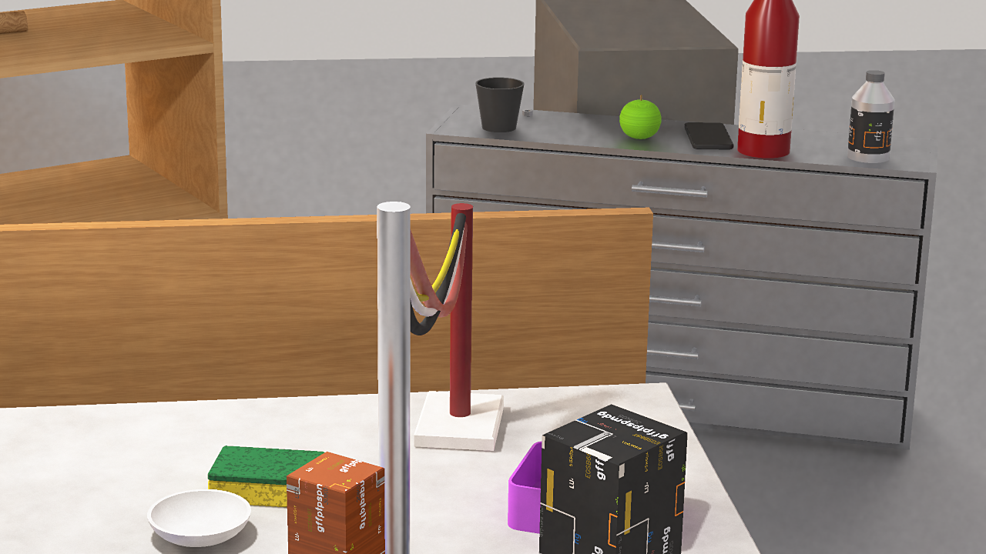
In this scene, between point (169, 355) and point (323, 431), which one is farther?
point (169, 355)

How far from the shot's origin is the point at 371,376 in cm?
195.4

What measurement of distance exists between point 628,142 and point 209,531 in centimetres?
185.9

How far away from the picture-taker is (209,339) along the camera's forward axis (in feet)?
6.291

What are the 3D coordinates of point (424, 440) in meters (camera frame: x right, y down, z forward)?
(-0.060, 0.143, 1.693)

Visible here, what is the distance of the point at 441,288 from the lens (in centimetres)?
153.6

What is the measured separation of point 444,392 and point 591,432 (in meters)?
0.527

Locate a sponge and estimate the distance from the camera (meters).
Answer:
[257, 472], 1.585 meters

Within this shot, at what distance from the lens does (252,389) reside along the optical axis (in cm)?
194.2

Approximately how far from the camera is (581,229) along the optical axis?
1930 mm

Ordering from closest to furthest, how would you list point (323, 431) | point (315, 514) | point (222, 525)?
point (315, 514), point (222, 525), point (323, 431)

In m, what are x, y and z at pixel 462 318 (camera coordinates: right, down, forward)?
(-0.027, 0.037, 1.692)

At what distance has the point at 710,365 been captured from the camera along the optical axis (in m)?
3.331

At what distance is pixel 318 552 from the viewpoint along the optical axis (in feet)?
3.944

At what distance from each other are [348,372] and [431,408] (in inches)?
8.92

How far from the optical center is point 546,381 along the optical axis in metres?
1.981

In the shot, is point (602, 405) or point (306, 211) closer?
point (602, 405)

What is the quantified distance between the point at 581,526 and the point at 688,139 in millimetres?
2114
